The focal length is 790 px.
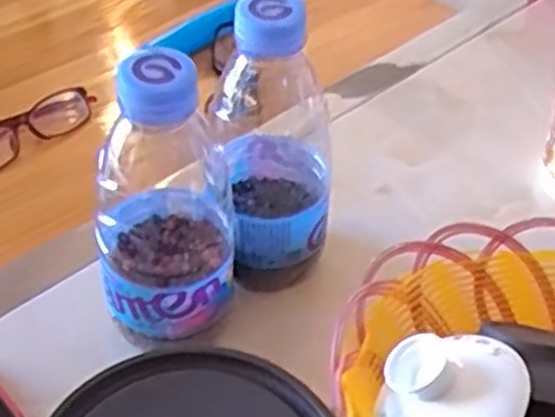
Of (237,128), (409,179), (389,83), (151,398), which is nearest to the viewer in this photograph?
(151,398)

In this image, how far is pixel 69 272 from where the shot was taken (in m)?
0.435

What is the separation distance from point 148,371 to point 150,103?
0.339ft

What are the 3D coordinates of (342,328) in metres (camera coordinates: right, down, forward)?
(0.028, 0.051, 0.340)

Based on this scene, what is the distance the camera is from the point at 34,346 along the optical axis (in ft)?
1.329

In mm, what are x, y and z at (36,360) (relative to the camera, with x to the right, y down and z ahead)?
(-124, 78, 402)

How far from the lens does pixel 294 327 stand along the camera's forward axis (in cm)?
44.1

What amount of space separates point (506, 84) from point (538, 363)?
0.316 m

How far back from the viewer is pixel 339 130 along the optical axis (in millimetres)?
520

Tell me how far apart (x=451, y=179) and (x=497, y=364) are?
215 millimetres

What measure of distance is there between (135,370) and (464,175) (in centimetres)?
28.7

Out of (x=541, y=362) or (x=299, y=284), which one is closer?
(x=541, y=362)

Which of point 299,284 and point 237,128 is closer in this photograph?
point 237,128

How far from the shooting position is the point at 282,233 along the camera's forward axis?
39.8 centimetres

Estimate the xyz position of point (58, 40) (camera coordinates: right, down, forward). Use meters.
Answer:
(-0.214, -0.163, 0.764)

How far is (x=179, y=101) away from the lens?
30.0 cm

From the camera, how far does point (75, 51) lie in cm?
74.5

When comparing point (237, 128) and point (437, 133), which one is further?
point (437, 133)

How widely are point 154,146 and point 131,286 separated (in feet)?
0.569

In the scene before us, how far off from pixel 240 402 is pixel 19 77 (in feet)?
1.636

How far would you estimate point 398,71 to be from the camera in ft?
1.949

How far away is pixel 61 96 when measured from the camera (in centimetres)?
65.7

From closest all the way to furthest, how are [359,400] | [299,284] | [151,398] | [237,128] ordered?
[151,398], [359,400], [237,128], [299,284]
